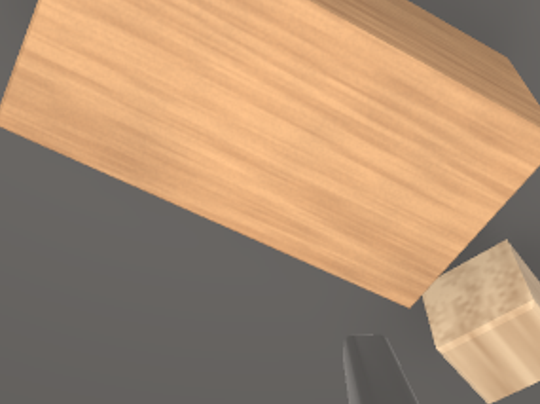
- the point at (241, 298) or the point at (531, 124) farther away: the point at (241, 298)
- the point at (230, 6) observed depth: 14.6 centimetres
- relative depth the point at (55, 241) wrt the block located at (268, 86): 8.0 centimetres
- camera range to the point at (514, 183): 16.9 centimetres
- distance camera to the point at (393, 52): 15.1 centimetres
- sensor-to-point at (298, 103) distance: 15.7 centimetres
